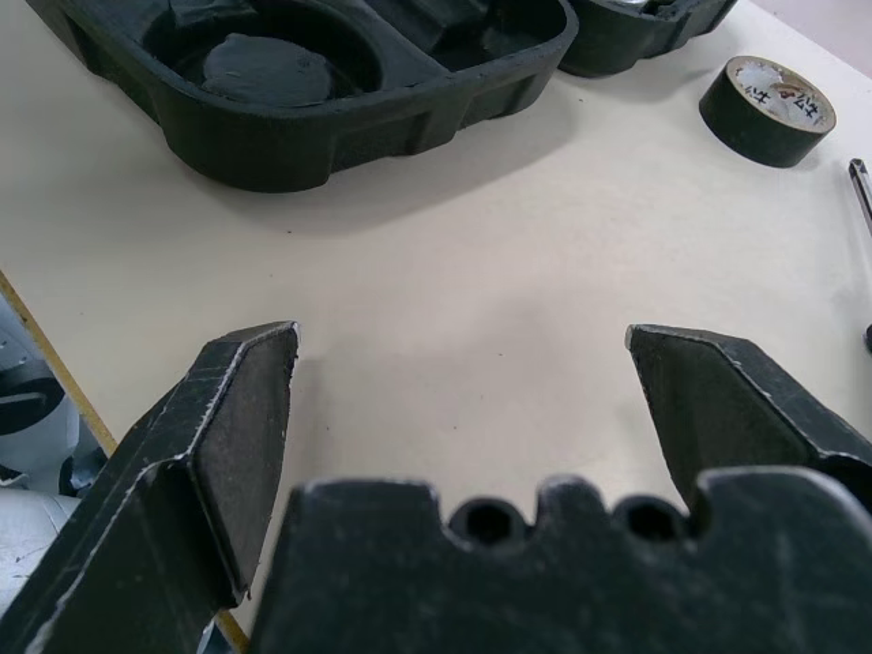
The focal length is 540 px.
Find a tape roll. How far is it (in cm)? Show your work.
Location: (767, 111)
Endpoints: (717, 77), (814, 147)
Size in pixels = sqrt((814 - 717)^2 + (147 - 77)^2) = 120 px
Actual size ≈ 4.9 cm
Distance = focal length * actual size / size in pixels = 540 * 4.9 / 120 = 22.1 cm
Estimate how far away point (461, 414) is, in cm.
11.9
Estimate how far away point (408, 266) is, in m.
0.139
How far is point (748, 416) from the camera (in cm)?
6.9
